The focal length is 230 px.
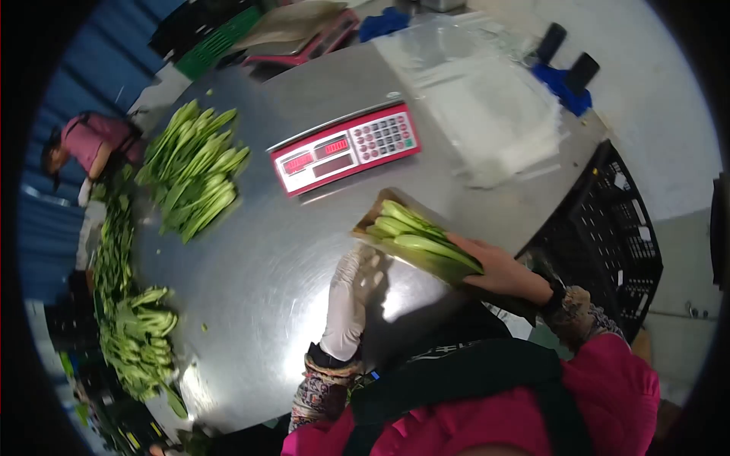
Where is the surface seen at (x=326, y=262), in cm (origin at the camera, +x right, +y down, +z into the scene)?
(-9.8, 6.7, 49.4)

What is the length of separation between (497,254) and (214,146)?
693 millimetres

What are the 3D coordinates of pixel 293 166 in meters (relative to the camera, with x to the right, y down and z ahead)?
(-0.163, -0.135, 0.449)

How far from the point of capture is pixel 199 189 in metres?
0.485

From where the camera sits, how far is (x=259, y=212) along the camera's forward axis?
545mm

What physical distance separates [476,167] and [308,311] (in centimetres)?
47.4

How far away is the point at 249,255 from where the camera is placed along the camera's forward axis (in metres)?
0.519

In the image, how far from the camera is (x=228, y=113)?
54.6 cm

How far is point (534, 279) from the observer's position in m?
0.277

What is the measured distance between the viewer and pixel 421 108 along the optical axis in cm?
48.6

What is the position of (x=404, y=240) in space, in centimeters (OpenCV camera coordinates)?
(5.1, 1.5, 37.3)

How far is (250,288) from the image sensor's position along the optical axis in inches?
19.64

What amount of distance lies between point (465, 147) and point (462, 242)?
0.237 meters

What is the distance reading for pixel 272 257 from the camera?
0.511m

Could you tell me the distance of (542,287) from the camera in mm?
266

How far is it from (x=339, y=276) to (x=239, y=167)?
0.477 metres
